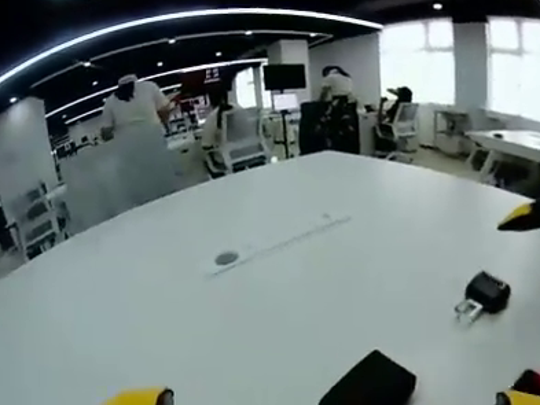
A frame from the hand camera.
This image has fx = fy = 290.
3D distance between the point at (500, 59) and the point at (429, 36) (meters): 1.35
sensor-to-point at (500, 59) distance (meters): 2.87
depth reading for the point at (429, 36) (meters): 3.84
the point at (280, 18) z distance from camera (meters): 4.76
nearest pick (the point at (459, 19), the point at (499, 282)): point at (499, 282)
